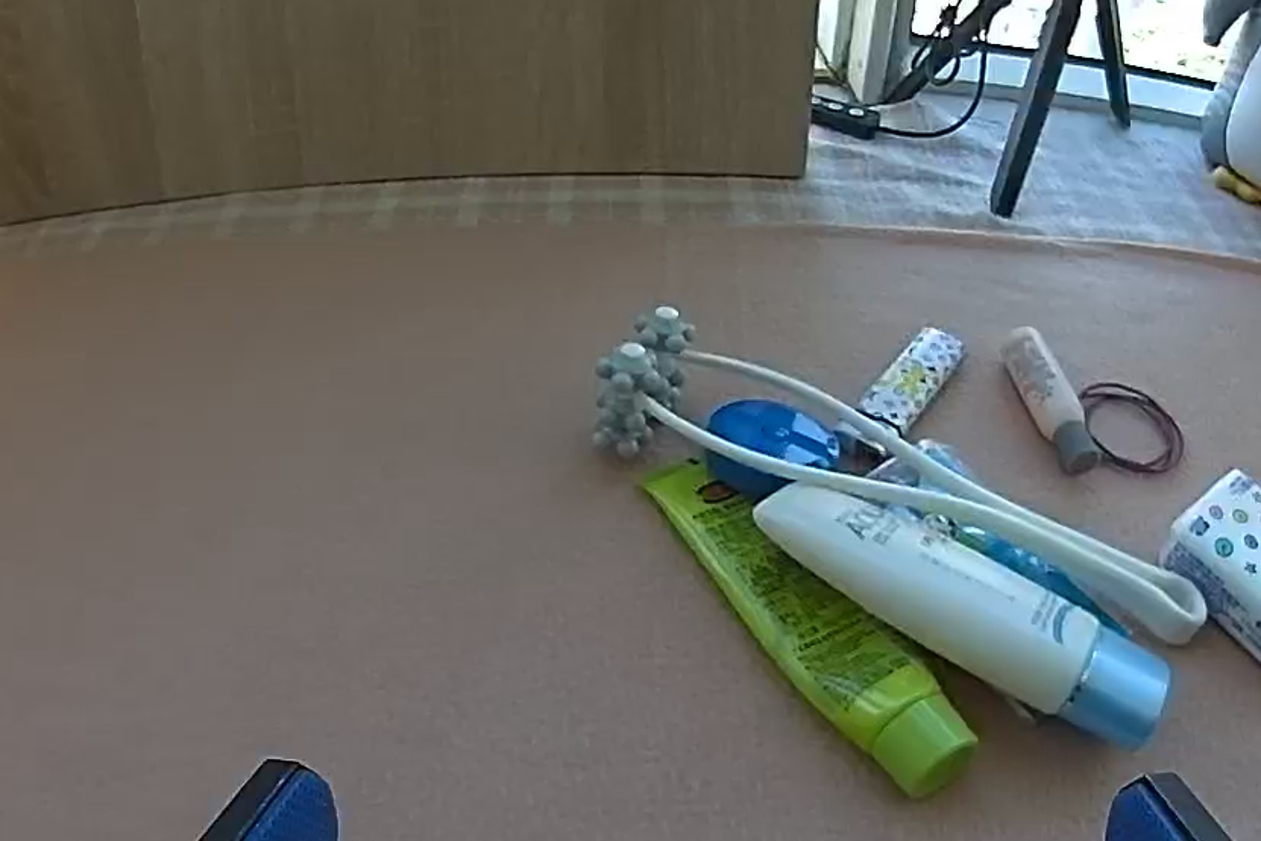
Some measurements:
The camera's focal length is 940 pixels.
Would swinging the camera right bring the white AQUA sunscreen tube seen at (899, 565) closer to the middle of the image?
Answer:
yes
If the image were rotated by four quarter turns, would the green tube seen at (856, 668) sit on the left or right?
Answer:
right
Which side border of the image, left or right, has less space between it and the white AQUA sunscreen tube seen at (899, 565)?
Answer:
right
